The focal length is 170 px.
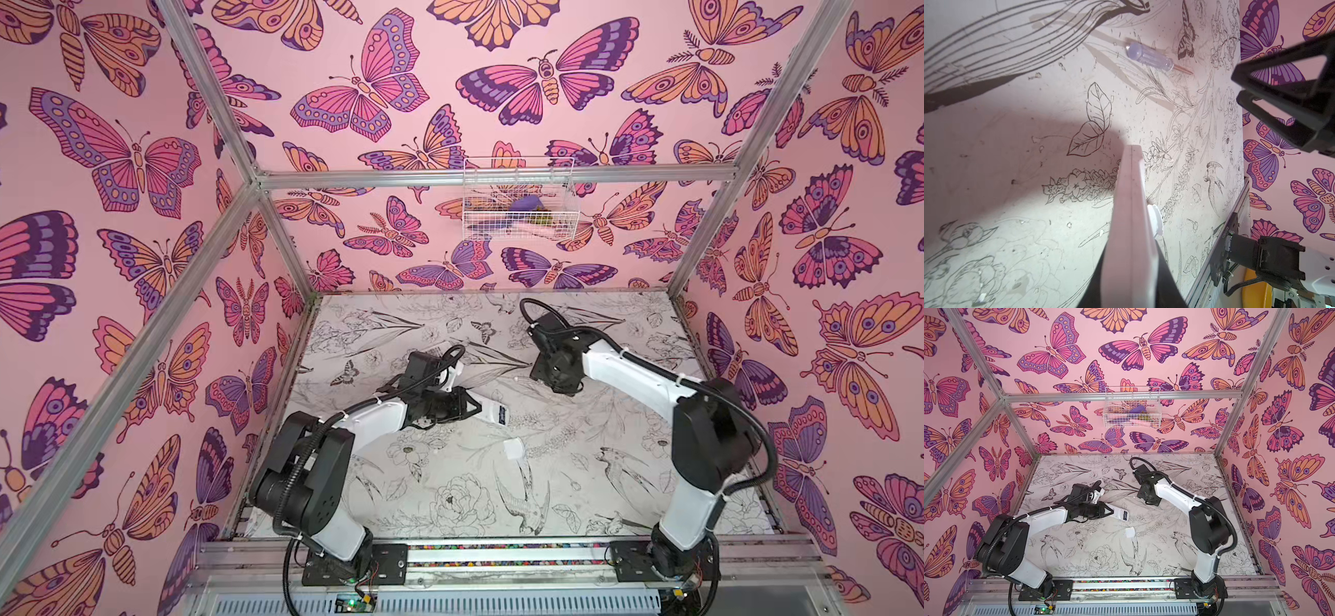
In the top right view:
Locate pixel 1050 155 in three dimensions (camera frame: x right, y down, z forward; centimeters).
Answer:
(-6.0, 0.1, 13.2)

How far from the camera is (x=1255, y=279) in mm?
411

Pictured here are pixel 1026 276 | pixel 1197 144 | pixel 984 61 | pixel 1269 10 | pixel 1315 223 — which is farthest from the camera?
pixel 1315 223

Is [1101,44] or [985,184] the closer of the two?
[985,184]

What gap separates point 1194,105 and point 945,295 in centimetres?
33.6

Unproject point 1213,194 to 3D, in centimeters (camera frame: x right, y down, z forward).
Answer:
(18.7, 8.4, 38.8)

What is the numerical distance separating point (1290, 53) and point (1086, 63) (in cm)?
16.6

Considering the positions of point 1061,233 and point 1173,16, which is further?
point 1173,16

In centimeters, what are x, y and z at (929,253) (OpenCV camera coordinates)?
(-10.3, 4.8, 9.2)

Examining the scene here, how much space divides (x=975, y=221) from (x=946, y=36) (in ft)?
0.319

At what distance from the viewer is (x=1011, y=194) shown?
11.6cm

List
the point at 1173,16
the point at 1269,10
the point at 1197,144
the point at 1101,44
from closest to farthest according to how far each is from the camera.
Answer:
1. the point at 1101,44
2. the point at 1173,16
3. the point at 1197,144
4. the point at 1269,10

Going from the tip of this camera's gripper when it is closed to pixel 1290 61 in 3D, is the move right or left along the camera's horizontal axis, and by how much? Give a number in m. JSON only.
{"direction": "right", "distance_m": 0.130}

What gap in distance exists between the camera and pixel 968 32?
0.097 meters

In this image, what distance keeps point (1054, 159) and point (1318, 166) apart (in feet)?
2.401

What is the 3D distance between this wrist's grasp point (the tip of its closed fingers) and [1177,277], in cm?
24.7

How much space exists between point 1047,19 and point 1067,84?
0.044m

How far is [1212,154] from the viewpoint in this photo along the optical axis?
379mm

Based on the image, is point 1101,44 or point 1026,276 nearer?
point 1026,276

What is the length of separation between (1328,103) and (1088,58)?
17.8 centimetres

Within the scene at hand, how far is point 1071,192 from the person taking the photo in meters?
0.146

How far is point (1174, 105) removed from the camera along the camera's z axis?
0.842 ft

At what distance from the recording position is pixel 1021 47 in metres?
0.116

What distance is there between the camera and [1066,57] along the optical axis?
0.138 meters

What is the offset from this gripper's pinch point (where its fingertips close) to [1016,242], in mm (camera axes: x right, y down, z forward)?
(-77, 7, 24)

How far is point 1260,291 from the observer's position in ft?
1.835

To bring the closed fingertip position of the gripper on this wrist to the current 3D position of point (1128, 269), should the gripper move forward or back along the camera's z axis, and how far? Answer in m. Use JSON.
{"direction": "back", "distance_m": 0.047}
